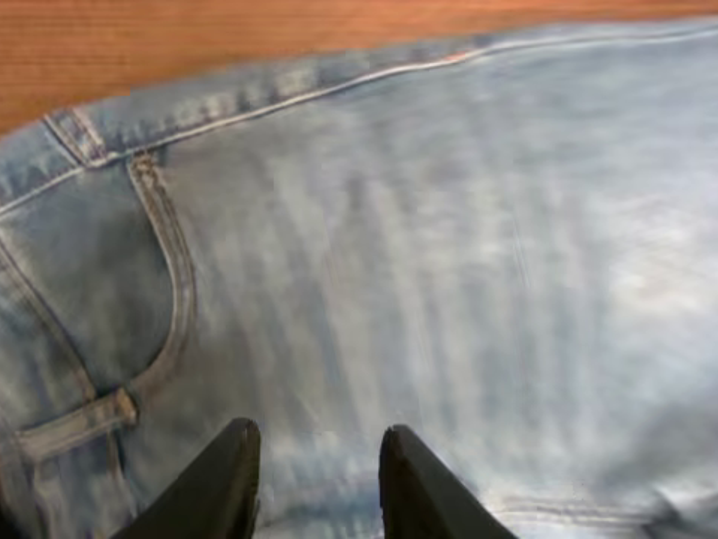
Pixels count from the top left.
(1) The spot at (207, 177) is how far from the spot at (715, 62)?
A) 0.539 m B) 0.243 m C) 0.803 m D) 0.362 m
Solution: B) 0.243 m
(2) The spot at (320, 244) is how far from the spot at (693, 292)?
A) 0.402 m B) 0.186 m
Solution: B) 0.186 m
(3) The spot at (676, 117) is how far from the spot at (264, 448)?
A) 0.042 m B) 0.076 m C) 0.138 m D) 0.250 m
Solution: D) 0.250 m
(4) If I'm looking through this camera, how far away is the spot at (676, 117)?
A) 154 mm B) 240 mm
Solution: B) 240 mm
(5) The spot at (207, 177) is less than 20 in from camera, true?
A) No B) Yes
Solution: B) Yes
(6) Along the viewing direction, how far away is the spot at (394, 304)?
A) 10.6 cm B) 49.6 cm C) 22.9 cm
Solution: C) 22.9 cm
